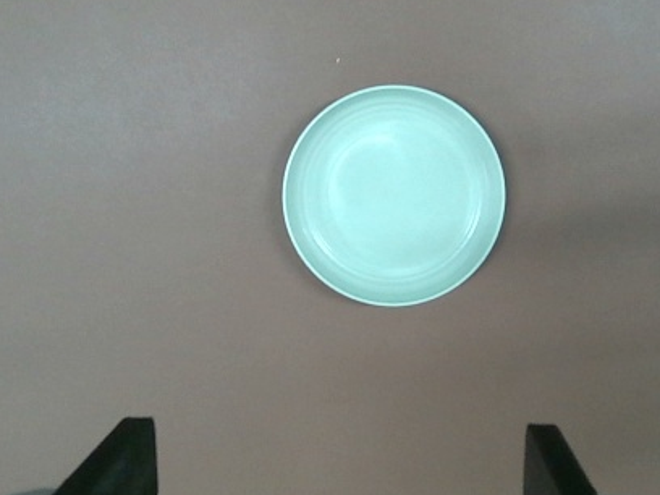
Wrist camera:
How wide must the gripper open to fit around the green plate? In meters, please. Tell me briefly.
0.189 m, roughly.
depth of the green plate
In meters, please. Tell me briefly.
It's 0.548 m away.
